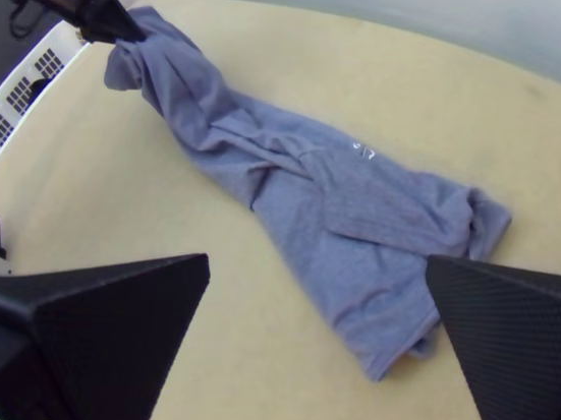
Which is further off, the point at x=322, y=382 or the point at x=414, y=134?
The point at x=414, y=134
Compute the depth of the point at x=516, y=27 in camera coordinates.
Approx. 42.9 cm
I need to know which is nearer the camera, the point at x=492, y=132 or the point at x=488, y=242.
The point at x=488, y=242
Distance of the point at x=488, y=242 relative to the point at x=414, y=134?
Approx. 15.9 cm
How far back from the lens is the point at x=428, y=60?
Approx. 42.4 cm
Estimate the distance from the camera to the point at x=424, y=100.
Approx. 39.9 cm
